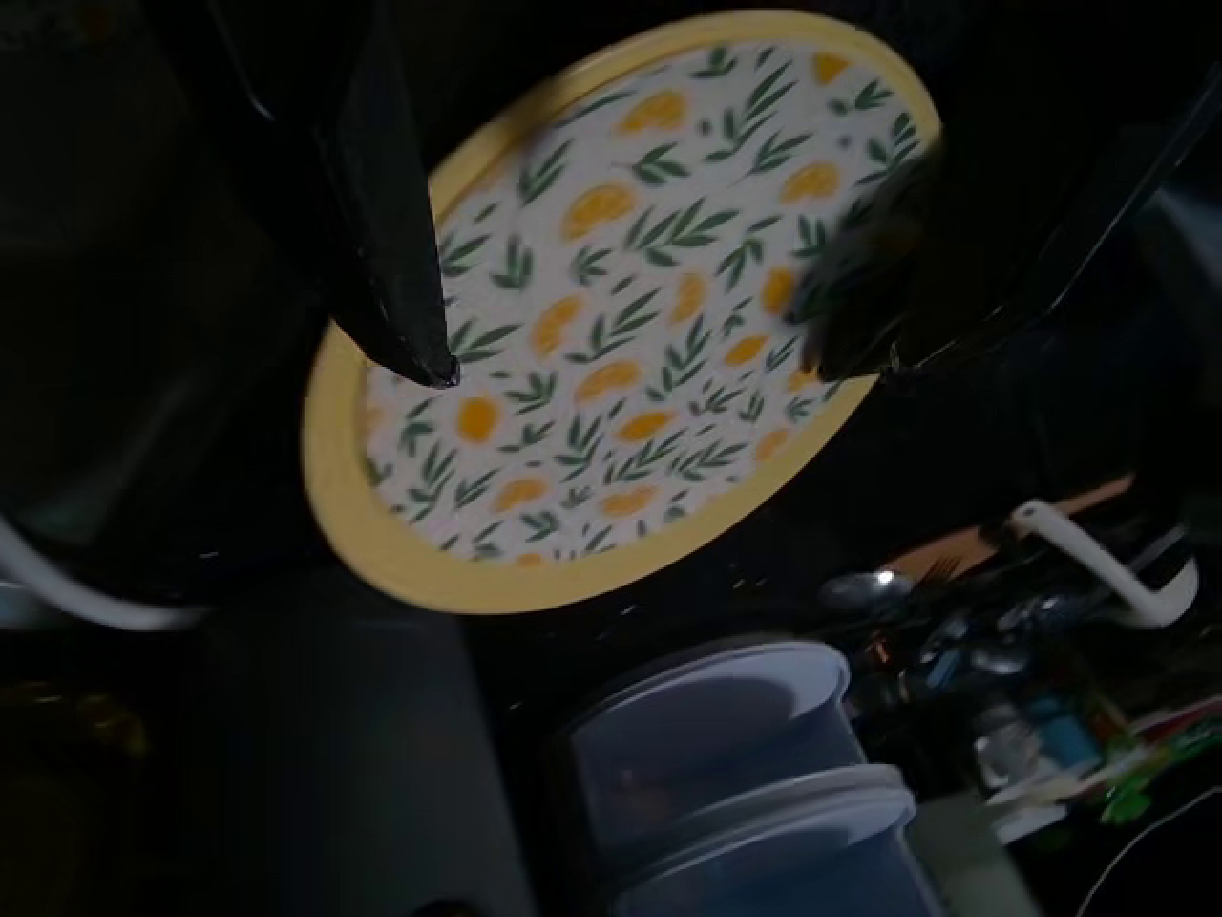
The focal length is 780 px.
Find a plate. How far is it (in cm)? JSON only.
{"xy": [652, 224], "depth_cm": 17.7}
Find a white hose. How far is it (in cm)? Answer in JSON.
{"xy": [149, 616], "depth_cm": 23.0}
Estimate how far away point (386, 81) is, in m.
0.072
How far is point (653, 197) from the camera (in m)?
0.172
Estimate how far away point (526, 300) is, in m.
0.178
